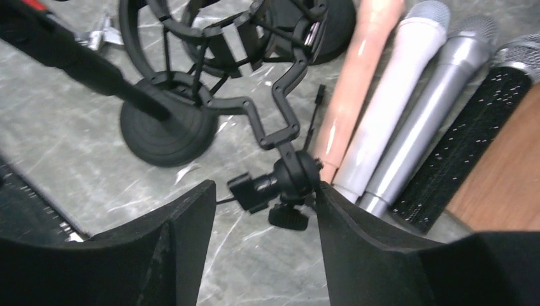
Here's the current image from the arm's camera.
Operator: If the pale microphone seen at 421,36 were slid straight up to the top edge of the photo, would it still be in the right half?
Robot: yes
Operator: Would a rule saying the gripper must be to the right of the peach microphone seen at 379,22, in the camera's view, be satisfied?
Robot: no
Operator: Which half, top or bottom, does the peach microphone seen at 379,22 occupy after the frame is given a three-quarter turn anticlockwise?
Robot: bottom
Operator: If the gripper moved a little to the left in this view, would it get closer to the pale microphone seen at 421,36?
Robot: no
